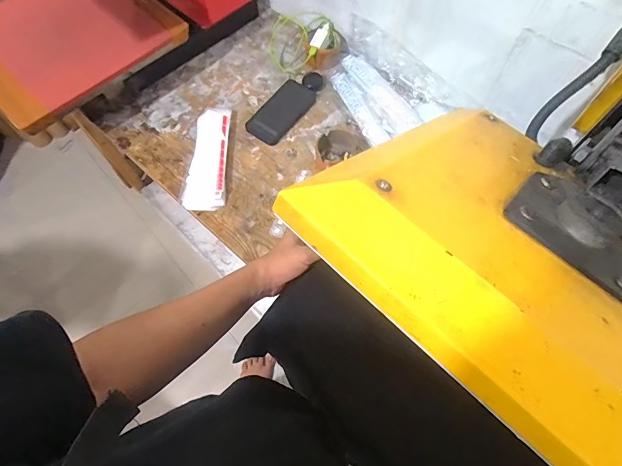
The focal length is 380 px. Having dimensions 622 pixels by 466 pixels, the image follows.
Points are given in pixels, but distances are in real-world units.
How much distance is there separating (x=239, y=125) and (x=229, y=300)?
48.2cm

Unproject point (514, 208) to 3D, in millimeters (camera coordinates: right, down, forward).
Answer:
(175, -21, 330)

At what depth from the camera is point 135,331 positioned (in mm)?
385

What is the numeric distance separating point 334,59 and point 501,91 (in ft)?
1.231

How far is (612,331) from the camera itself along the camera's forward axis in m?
0.265

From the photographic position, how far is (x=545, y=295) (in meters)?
0.266

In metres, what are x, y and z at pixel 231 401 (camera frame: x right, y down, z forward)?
(-0.126, 0.266, 0.602)

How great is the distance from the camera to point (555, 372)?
0.236m

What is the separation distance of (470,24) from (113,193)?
1.566 meters

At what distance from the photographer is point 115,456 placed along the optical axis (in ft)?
1.705

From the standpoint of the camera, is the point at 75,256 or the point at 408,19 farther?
the point at 75,256

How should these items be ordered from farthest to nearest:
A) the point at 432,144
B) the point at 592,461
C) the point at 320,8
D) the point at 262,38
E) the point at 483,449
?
1. the point at 262,38
2. the point at 320,8
3. the point at 483,449
4. the point at 432,144
5. the point at 592,461

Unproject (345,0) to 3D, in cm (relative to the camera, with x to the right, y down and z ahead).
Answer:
(7.3, -49.9, 82.3)

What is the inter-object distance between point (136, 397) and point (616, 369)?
40.9 centimetres

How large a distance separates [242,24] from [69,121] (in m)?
1.170

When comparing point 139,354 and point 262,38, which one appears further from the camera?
point 262,38

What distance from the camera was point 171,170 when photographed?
2.604ft

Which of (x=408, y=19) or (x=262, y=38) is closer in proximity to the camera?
(x=408, y=19)

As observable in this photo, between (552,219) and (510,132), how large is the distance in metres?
0.173

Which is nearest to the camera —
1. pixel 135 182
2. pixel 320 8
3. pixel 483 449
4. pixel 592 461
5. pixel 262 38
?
pixel 592 461

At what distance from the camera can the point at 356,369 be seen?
0.637 m

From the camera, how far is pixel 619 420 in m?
0.223

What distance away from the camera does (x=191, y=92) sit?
883mm
